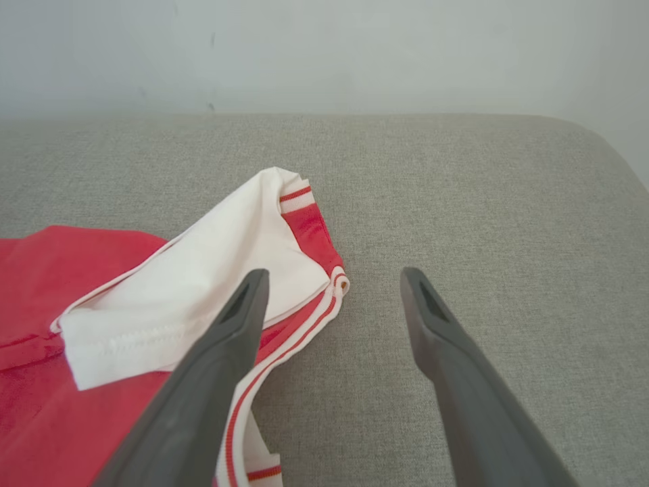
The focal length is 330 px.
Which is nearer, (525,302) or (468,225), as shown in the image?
(525,302)

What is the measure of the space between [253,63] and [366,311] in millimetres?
375

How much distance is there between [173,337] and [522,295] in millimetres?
201

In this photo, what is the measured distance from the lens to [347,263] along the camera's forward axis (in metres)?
0.215

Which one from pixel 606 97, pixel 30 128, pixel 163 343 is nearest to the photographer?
pixel 163 343

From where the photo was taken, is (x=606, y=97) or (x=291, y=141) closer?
(x=291, y=141)

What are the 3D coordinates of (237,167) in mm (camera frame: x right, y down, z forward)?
(-69, -61, 269)

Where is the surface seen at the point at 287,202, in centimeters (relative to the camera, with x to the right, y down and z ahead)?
(-2.3, -2.5, 20.9)

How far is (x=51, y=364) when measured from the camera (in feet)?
0.586

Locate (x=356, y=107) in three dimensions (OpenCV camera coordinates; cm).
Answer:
(4.6, -19.5, 47.3)

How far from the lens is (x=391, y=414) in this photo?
169 mm

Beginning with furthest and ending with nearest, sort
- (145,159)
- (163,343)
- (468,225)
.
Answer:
(145,159) → (468,225) → (163,343)

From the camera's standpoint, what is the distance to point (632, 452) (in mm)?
160

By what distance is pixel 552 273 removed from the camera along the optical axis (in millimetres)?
215

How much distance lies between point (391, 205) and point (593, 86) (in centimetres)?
41.7

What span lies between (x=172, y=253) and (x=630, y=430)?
10.34 inches

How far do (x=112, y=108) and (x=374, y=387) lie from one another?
0.529 metres

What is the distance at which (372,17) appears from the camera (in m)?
0.375

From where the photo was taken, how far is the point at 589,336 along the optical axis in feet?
0.630

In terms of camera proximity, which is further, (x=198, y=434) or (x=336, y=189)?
(x=336, y=189)

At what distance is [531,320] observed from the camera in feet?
0.644

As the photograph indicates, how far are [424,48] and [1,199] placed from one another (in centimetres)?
44.6

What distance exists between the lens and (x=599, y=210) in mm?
251
